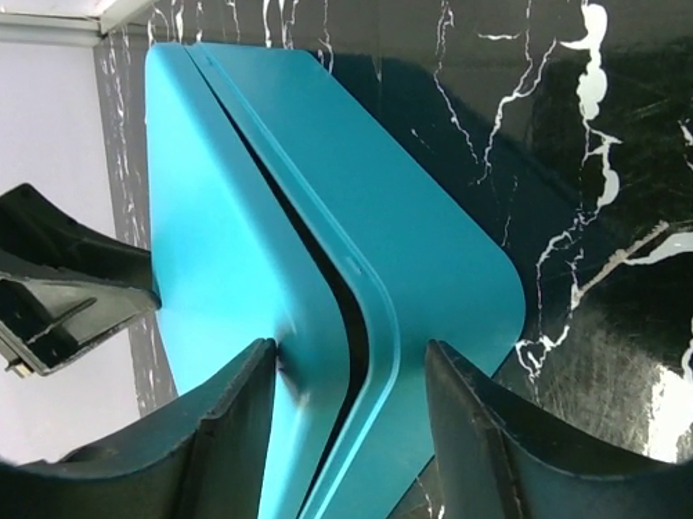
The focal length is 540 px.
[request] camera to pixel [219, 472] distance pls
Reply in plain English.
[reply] 8.5 centimeters.
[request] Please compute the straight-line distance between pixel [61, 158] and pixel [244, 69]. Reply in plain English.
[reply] Estimated: 61.6 centimeters.
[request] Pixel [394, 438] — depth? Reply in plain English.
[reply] About 17.5 centimeters from the camera.
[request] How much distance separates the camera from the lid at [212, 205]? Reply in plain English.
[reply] Close to 18.9 centimeters.
